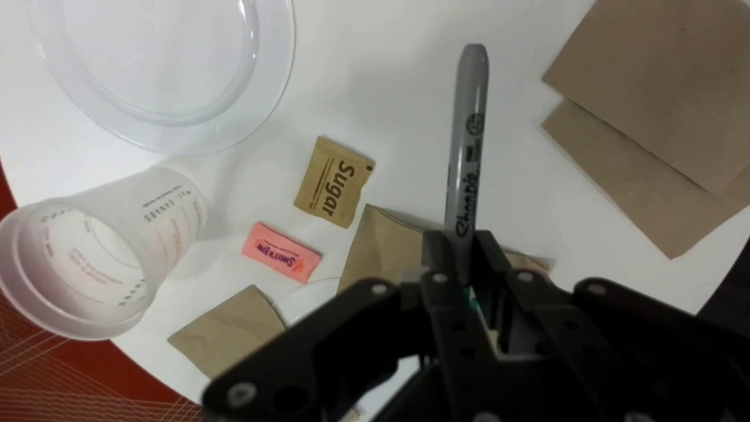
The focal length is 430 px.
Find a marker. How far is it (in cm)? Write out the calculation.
Position in the image: (472, 78)
Opposite edges: (449, 162), (480, 165)
Span in the image = sqrt((480 - 449)^2 + (165 - 162)^2) = 31 px
Physical span ≈ 1.1 cm
Distance = focal length * physical span / span in the image = 430 * 1.1 / 31 = 15.3 cm
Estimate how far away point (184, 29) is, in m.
0.30
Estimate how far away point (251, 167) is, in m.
0.34
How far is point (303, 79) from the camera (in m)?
0.32
